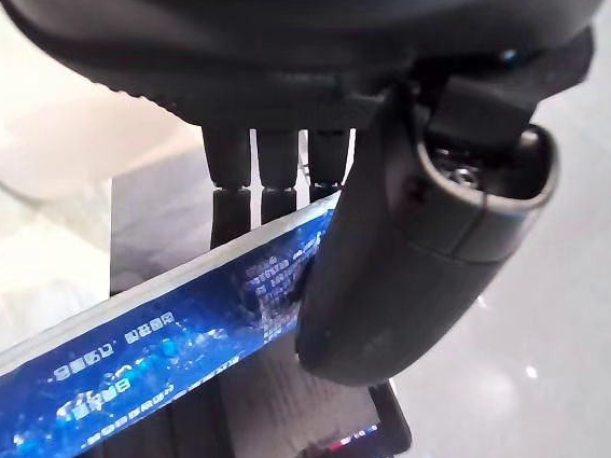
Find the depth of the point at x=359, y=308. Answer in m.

0.068

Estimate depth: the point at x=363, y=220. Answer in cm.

6.0

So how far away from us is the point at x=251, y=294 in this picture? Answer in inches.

3.9

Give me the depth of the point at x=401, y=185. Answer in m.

0.052

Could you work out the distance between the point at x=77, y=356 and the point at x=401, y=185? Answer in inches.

3.3

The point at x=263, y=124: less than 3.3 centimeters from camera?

No

